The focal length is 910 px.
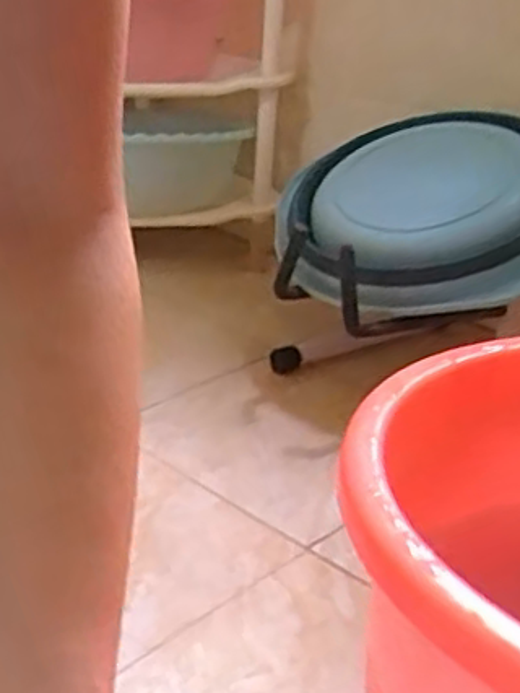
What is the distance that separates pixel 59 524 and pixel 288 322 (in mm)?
1030

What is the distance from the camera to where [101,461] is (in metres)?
0.271

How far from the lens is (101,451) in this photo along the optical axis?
0.271 metres

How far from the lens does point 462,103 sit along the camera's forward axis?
4.229 feet

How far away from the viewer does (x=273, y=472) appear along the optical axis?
3.102 feet

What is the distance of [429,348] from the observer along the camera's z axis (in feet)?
3.925

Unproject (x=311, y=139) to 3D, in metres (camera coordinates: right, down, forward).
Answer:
(0.077, -0.318, 1.402)

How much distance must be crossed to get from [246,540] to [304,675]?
0.159 m

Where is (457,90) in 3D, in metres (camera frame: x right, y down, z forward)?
(0.275, -0.358, 1.286)

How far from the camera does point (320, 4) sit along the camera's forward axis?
1336 millimetres

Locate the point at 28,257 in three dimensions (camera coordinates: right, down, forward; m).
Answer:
(-0.069, -0.026, 0.266)

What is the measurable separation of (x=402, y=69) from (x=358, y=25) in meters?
0.091

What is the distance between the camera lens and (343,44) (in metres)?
1.343

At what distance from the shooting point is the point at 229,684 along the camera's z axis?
688 millimetres

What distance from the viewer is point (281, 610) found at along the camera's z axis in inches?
29.95
